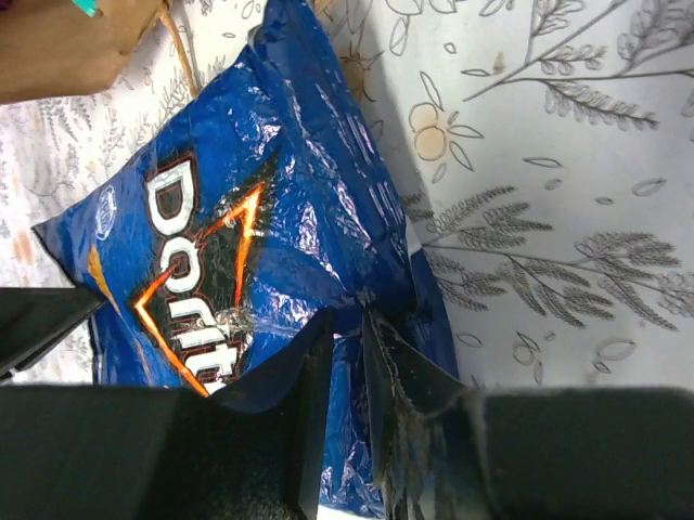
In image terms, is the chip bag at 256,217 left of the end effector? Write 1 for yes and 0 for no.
1
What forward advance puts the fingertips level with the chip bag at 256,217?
That'd be 30mm.
